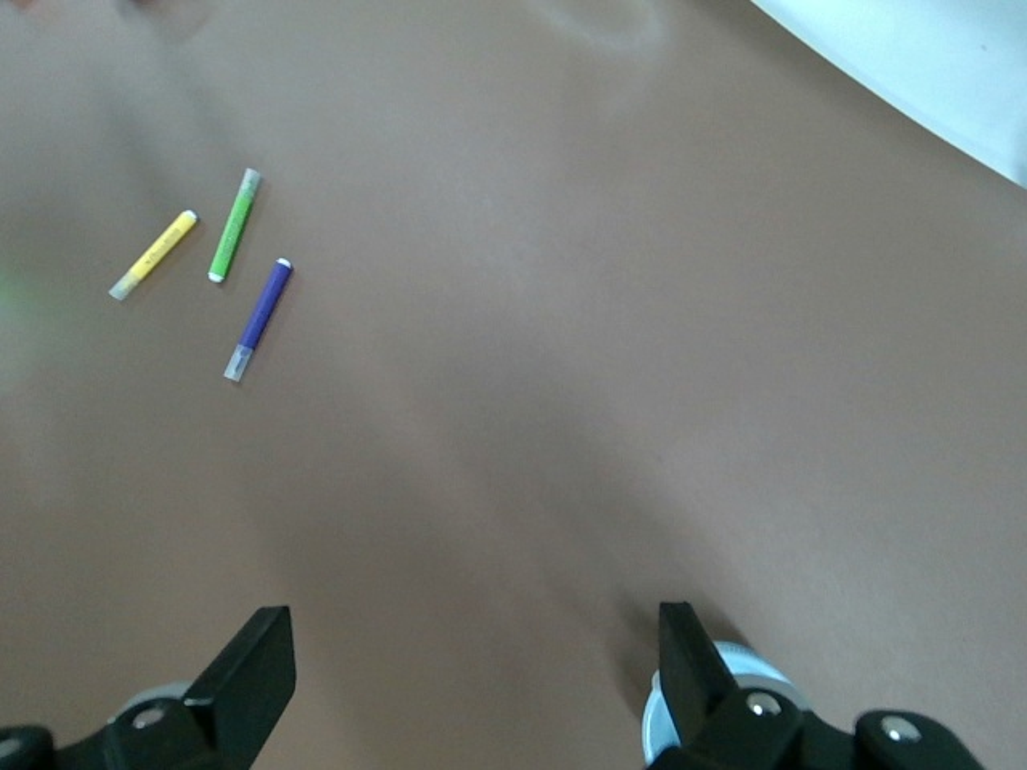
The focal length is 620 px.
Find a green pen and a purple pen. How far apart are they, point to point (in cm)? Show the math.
Green pen: at (233, 223), depth ≈ 66.7 cm
Purple pen: at (257, 318), depth ≈ 61.7 cm
Gap across the image ≈ 11.8 cm
Depth gap = 66.7 − 61.7 = 5.0 cm
Straight-line distance = √(gap across the image² + depth gap²) = √(11.8² + 5.0²) = 12.8 cm
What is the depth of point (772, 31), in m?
0.535
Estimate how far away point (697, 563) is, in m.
0.436
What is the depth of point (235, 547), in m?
0.563
